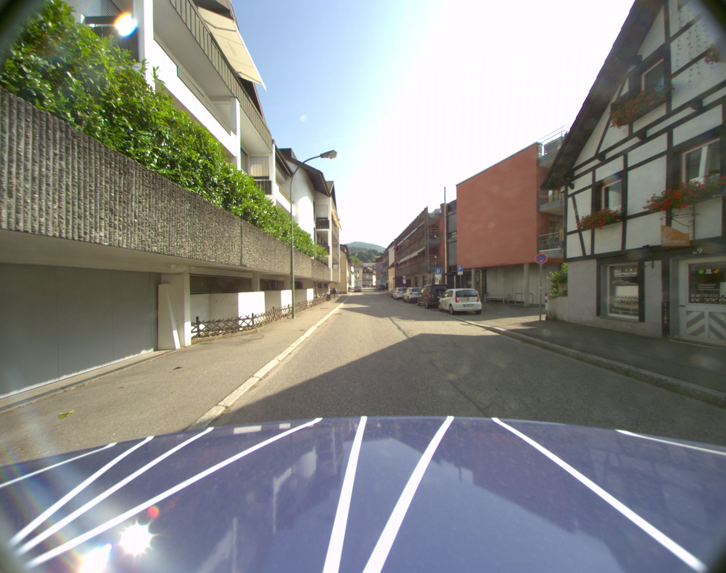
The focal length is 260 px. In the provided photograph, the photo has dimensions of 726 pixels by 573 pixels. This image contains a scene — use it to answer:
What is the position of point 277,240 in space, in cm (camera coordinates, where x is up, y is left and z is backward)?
(189, 348, -1044)

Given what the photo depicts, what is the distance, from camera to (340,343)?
25.1ft

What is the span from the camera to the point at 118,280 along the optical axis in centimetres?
584

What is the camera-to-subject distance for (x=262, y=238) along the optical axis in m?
8.68

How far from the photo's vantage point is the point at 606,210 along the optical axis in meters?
8.53

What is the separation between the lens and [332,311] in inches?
667

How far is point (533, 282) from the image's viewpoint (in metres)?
19.1

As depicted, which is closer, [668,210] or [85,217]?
[85,217]

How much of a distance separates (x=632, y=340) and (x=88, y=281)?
13.3 metres

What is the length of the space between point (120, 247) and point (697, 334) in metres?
11.6

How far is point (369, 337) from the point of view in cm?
841

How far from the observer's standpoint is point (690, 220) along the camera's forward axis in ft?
19.1

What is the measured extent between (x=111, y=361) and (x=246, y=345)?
2785 millimetres

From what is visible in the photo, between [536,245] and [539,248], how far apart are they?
0.25 metres

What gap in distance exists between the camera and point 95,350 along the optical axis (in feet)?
17.4

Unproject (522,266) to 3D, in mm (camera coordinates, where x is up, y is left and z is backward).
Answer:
(1514, -12227, -19595)

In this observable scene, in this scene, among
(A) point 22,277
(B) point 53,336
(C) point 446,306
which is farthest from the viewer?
(C) point 446,306

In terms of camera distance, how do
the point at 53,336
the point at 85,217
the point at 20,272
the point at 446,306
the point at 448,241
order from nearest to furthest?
the point at 85,217
the point at 20,272
the point at 53,336
the point at 446,306
the point at 448,241

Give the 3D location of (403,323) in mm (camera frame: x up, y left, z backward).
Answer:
(-1655, -1809, -11258)

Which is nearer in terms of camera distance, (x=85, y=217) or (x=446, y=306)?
(x=85, y=217)

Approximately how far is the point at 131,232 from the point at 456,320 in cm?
1251

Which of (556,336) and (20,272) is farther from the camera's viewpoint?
(556,336)

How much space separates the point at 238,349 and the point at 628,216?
11.6 metres
